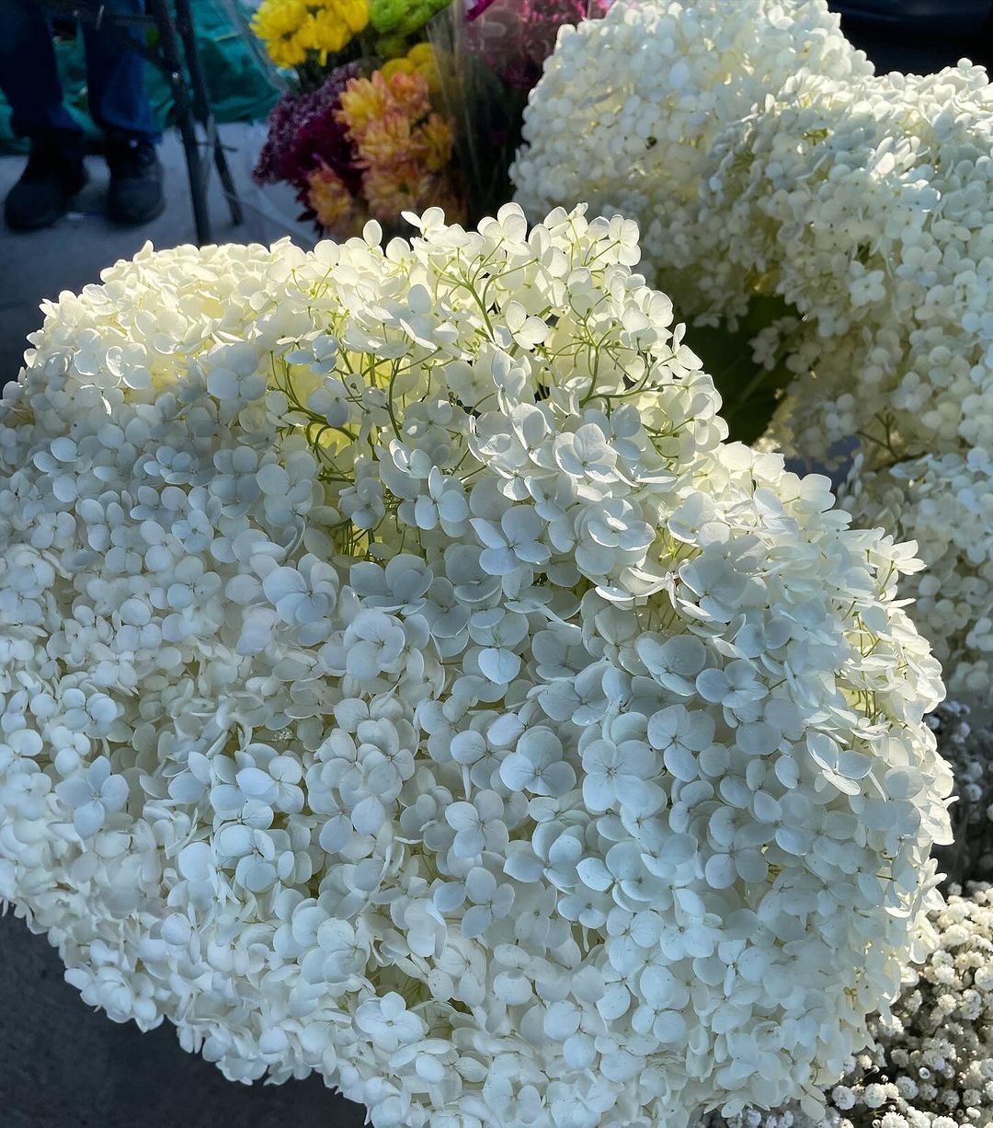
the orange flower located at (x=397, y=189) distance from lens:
1664 mm.
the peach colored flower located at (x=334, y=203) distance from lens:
1697 mm.
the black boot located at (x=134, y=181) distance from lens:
2972 mm.
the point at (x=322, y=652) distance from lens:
1036 mm.
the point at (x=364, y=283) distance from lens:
1084 mm.
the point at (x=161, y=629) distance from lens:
1064 mm.
